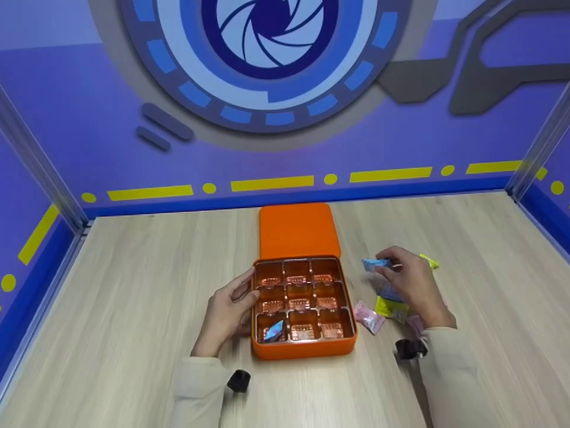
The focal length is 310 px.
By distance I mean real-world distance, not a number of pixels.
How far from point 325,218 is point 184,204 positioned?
1.231 feet

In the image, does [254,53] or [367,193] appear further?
[367,193]

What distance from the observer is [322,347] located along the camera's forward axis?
557 mm

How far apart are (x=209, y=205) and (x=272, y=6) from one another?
488 millimetres

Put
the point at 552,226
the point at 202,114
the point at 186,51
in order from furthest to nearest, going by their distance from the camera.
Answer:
1. the point at 552,226
2. the point at 202,114
3. the point at 186,51

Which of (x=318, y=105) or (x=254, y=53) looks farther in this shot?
(x=318, y=105)

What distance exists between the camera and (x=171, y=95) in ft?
2.109

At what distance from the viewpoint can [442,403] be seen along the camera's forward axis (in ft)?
1.512

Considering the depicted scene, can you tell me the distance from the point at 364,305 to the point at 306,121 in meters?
0.414

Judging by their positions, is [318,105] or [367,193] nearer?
[318,105]

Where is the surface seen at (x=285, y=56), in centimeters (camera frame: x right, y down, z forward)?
(0.0, -30.9, 61.2)

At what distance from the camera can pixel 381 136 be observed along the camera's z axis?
76.5cm

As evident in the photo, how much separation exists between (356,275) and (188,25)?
594mm

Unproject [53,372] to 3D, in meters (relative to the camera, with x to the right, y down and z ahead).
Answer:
(-0.416, 0.286, 0.557)

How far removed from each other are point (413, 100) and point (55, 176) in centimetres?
85.0

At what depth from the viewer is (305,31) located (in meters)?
0.586

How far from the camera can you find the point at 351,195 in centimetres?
86.1

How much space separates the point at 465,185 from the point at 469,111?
22.9 cm

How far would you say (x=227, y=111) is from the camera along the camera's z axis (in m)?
0.679

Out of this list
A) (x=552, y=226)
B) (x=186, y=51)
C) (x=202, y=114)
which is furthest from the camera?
(x=552, y=226)

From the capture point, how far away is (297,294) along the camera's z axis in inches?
25.53

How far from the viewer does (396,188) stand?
2.835 feet

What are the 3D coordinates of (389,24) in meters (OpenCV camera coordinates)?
(0.196, -0.356, 0.589)
